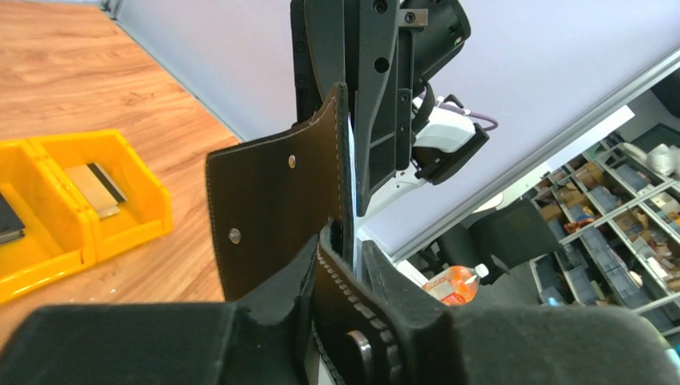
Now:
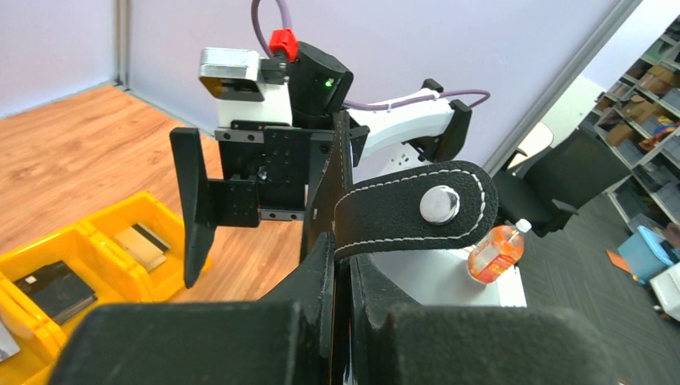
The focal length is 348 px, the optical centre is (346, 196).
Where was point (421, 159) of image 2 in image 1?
[418, 176]
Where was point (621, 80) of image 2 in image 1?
[562, 167]
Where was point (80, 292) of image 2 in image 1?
[5, 222]
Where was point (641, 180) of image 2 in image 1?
[559, 257]
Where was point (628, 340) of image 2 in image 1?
out of view
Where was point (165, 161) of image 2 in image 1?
[142, 106]
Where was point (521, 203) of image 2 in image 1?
[462, 251]
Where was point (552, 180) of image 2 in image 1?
[493, 237]
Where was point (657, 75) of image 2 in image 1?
[590, 171]
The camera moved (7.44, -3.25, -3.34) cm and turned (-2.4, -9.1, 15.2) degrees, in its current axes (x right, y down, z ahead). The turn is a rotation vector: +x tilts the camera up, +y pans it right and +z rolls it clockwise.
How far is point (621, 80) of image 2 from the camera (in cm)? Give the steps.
Same point in image 1: (562, 167)
Lens distortion: small
Corrected for the turn = (562, 167) rotated by (2.4, 9.1, -15.2) degrees = (629, 77)
Shift in x = 629 - 621 = 8 px, too small to triangulate
Estimated depth ≈ 547.1 cm
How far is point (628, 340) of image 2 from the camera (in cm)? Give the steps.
Same point in image 1: out of view, so can't triangulate
Estimated depth ≈ 251.2 cm
